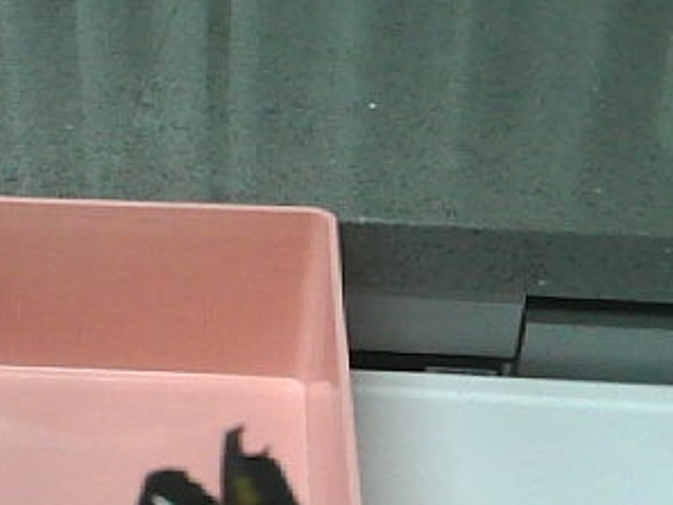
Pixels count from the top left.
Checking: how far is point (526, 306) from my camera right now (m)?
0.620 m.
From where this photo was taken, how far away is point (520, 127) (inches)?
27.5 in.
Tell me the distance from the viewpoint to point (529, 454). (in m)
0.569 m.
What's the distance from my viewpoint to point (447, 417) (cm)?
59.0 cm.
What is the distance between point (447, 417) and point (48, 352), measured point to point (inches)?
8.4 in.
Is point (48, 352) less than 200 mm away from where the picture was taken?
No.
